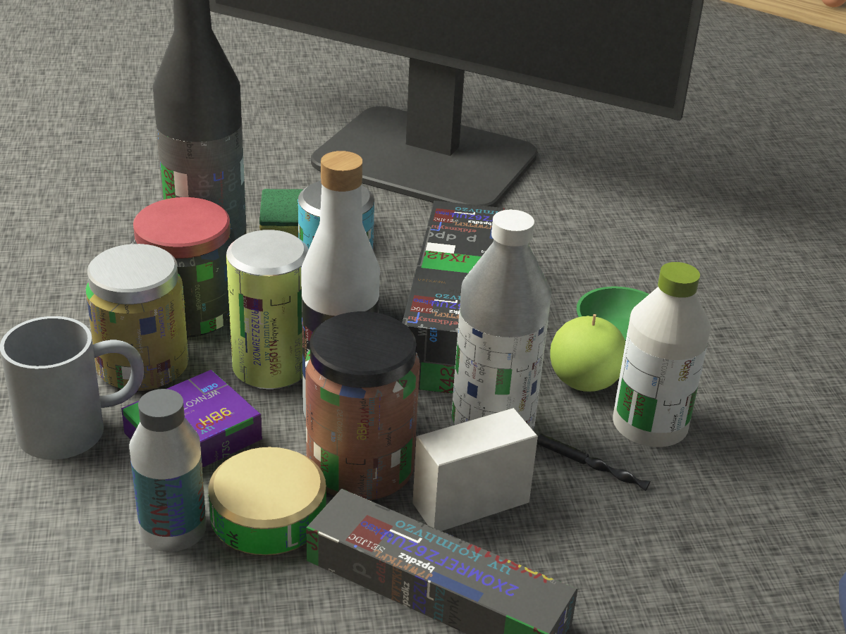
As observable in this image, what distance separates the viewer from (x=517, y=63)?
4.169 feet

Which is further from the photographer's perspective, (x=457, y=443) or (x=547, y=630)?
(x=457, y=443)

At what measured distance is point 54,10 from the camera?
1.69 m

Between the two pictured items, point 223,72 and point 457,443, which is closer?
point 457,443

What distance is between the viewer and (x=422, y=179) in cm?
133.0

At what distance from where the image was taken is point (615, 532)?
920 mm

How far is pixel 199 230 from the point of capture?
1.06 m

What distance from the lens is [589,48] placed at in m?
1.23

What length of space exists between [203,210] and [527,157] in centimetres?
43.9

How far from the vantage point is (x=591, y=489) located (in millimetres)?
956

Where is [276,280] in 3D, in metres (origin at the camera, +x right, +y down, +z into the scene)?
(-0.115, -0.029, 0.972)

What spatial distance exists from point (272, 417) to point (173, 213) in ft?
0.68

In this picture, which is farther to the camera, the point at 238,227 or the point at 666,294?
the point at 238,227

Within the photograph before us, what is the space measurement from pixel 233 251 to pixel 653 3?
0.48m

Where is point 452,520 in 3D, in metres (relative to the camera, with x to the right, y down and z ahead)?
(0.022, 0.151, 0.911)

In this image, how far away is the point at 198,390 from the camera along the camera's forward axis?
990 mm

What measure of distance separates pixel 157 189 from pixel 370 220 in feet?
1.11

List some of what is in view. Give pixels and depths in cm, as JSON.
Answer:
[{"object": "mug", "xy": [62, 389], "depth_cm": 92.2}]
